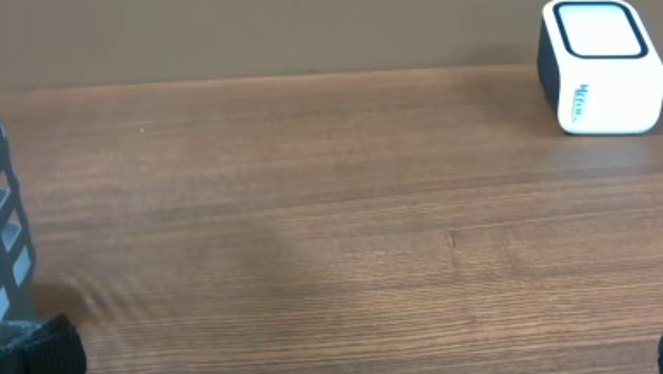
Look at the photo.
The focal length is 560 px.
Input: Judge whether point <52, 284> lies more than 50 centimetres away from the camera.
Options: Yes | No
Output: No
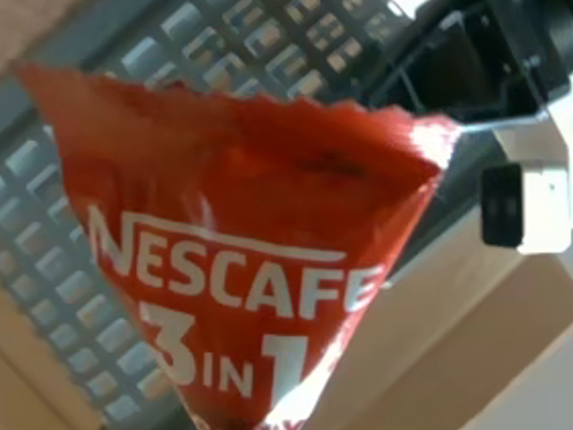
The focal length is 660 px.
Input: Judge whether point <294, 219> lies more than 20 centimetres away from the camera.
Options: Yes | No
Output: No
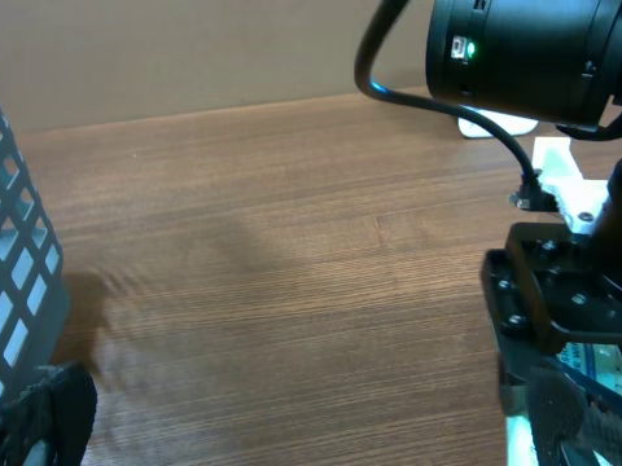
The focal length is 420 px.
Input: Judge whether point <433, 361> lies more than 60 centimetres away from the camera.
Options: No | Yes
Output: No
